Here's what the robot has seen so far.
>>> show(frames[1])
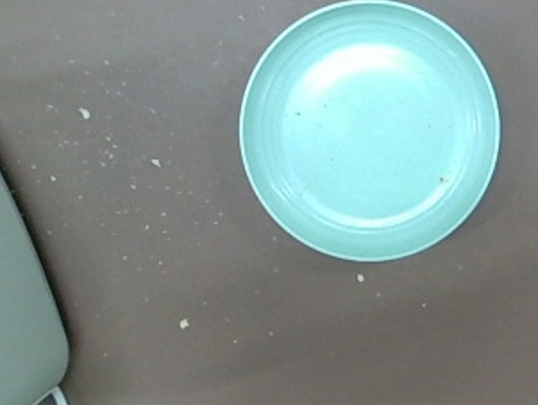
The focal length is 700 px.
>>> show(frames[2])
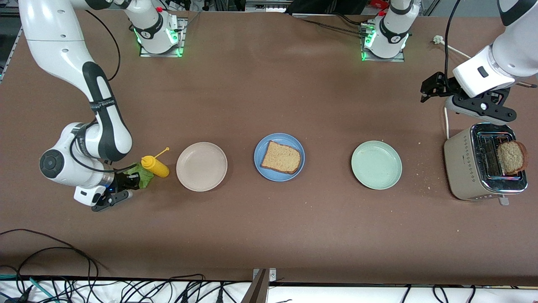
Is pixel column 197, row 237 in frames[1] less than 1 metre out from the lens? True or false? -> true
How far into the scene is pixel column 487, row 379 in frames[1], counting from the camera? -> about 0.569 metres
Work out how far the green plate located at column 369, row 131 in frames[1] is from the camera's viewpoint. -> about 0.542 metres
